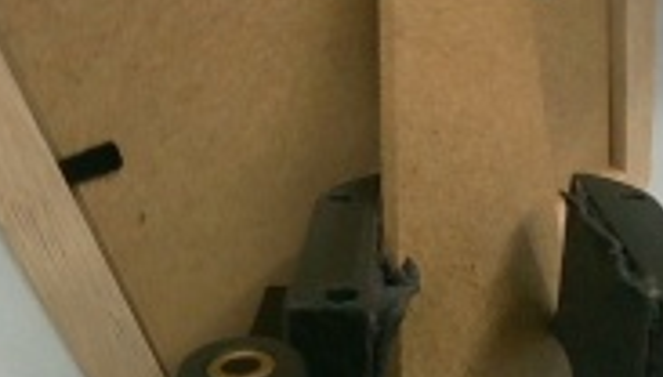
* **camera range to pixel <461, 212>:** 9.0 cm
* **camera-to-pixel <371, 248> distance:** 8.0 cm
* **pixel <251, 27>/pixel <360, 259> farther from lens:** pixel <251, 27>
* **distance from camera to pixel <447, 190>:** 9.0 cm
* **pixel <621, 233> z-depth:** 7.9 cm
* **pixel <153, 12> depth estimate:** 9.5 cm
